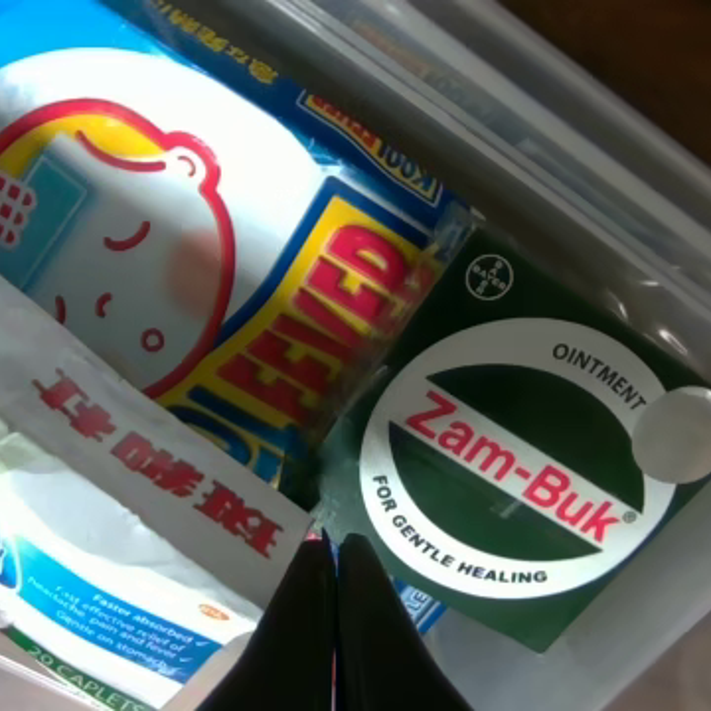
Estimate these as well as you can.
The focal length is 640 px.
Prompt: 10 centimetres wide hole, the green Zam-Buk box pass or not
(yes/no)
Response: Yes

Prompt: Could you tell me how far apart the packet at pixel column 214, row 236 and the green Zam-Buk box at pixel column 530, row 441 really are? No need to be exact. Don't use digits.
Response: Seven centimetres

